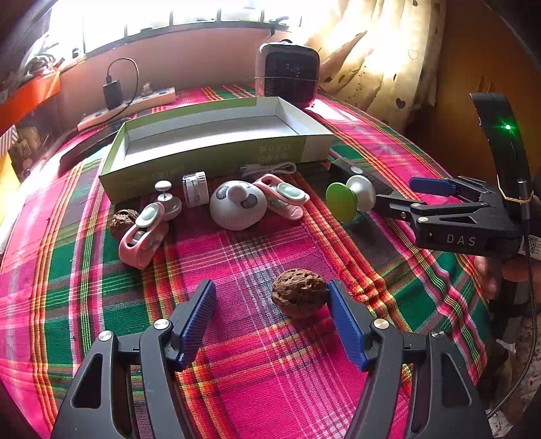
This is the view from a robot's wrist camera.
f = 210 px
depth at the white dome-shaped gadget at pixel (237, 204) ... 148 millimeters
the pin at pixel (165, 198) depth from viewpoint ... 144 millimeters
the plaid tablecloth at pixel (257, 378) observed depth ... 91 millimeters
